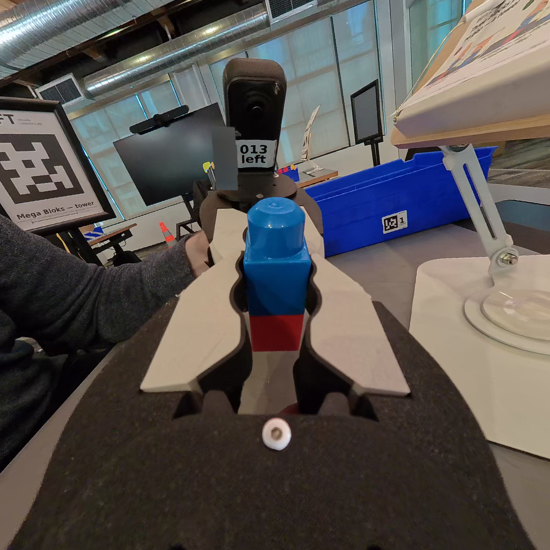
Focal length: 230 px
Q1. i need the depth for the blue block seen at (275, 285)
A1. 4.5in.

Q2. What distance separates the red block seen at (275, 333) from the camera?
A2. 5.4in.

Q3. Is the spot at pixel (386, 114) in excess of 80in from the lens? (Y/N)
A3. Y.

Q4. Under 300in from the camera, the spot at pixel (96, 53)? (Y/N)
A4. Y.

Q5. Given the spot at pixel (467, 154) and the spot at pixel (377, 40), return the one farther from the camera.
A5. The spot at pixel (377, 40).

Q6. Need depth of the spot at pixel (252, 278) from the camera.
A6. 4.4in.

